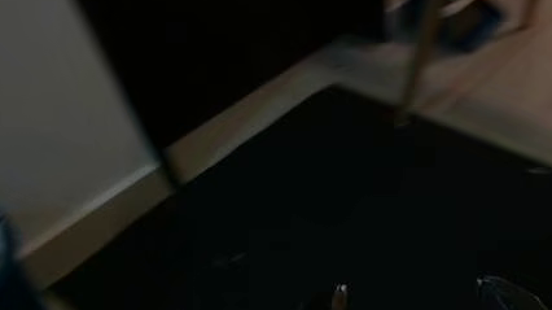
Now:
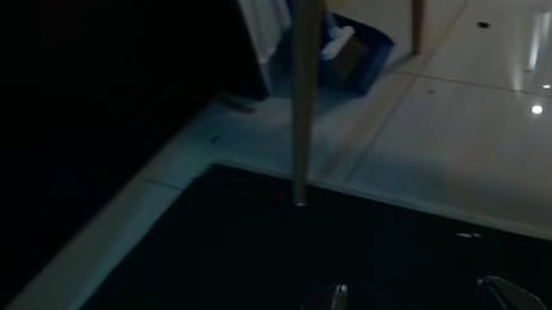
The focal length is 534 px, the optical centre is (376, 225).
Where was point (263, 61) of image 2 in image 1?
[389, 11]
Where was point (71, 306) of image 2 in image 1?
[205, 164]
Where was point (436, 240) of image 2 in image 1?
[513, 171]
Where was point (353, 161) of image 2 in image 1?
[452, 101]
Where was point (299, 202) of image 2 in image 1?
[399, 125]
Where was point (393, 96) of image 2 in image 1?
[497, 59]
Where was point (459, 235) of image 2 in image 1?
[528, 171]
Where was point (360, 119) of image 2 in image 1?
[465, 72]
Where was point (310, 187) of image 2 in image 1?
[411, 115]
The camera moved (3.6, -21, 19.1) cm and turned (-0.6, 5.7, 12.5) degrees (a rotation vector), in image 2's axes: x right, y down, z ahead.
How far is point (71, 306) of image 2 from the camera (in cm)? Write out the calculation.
Same point in image 1: (205, 164)
Lens distortion: small
Without the rotation = (205, 164) rotated by (0.6, -5.7, -12.5) degrees = (134, 202)
Shift in y = 202 − 306 = -104 px
Pixels from centre = 202 − 225 = -23 px
Depth = (focal length × move down − pixels from centre × move ahead) / shift = (534 × (-21) − (-23) × 19.1) / (-104) = (-11214 − (-439.3)) / (-104) = -10774.7 / (-104) = 103.6 cm
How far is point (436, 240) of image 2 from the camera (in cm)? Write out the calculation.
Same point in image 1: (513, 171)
Lens distortion: small
Without the rotation = (513, 171) rotated by (0.6, -5.7, -12.5) degrees = (443, 144)
Shift in y = 144 − 240 = -96 px
Pixels from centre = 144 − 225 = -81 px
Depth = (focal length × move down − pixels from centre × move ahead) / shift = (534 × (-21) − (-81) × 19.1) / (-96) = (-11214 − (-1547.1)) / (-96) = -9666.9 / (-96) = 100.7 cm
